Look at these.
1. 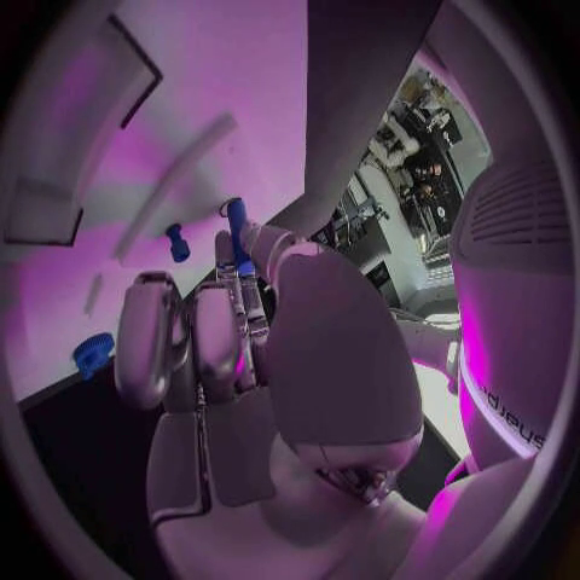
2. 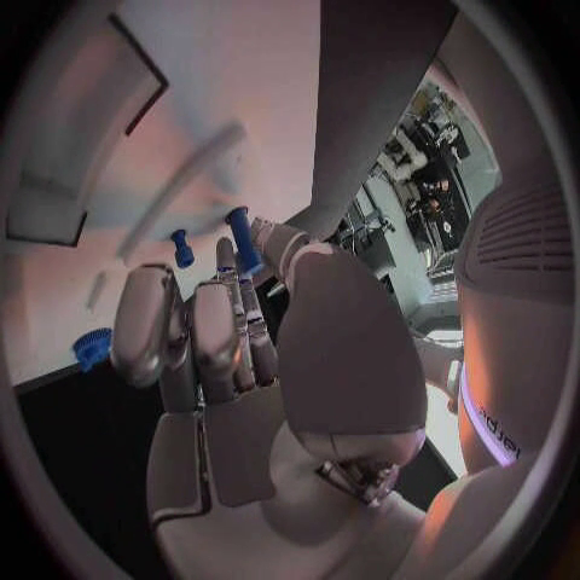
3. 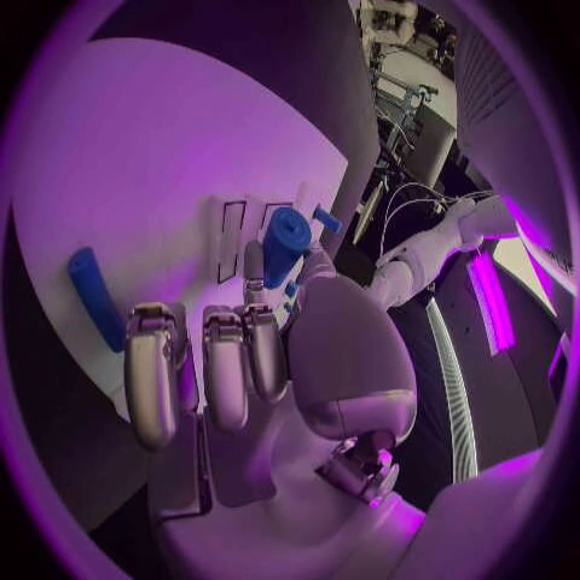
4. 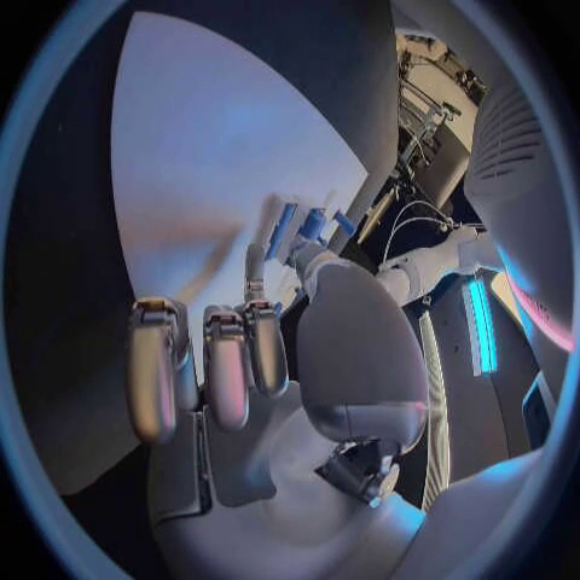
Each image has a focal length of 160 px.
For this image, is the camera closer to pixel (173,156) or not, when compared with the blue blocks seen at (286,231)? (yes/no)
Yes
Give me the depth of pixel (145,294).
Approximately 8.1 centimetres
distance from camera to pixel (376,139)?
Approximately 20.9 centimetres
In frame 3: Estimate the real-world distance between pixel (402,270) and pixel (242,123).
Approximately 38.2 centimetres
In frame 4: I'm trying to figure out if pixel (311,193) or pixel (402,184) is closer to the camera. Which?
Pixel (311,193)
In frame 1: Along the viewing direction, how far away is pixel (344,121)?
Approximately 12.3 centimetres
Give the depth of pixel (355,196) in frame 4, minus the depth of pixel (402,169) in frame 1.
-151.7 centimetres
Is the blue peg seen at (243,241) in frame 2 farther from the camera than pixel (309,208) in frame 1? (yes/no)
No
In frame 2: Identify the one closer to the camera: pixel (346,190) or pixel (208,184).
Pixel (208,184)
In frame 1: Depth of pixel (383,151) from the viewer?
Approximately 171.0 centimetres
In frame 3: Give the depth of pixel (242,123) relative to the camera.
Approximately 7.9 centimetres
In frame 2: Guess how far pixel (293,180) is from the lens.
Approximately 14.2 centimetres
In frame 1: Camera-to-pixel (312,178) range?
Approximately 19.9 centimetres
